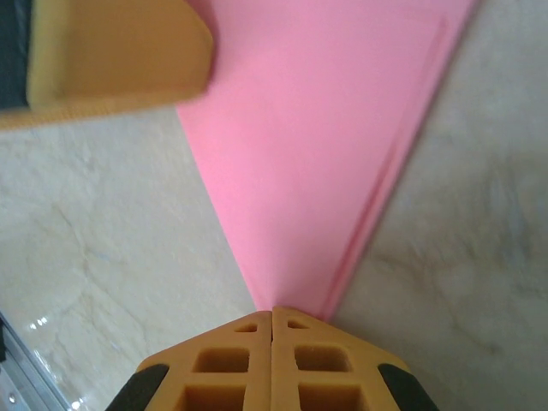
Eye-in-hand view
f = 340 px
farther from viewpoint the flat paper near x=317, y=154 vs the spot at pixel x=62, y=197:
the spot at pixel x=62, y=197
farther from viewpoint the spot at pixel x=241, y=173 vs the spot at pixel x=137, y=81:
the spot at pixel x=241, y=173
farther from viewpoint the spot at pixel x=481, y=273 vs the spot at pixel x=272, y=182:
the spot at pixel x=272, y=182
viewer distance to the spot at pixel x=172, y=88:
76 millimetres
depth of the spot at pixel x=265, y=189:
85 millimetres
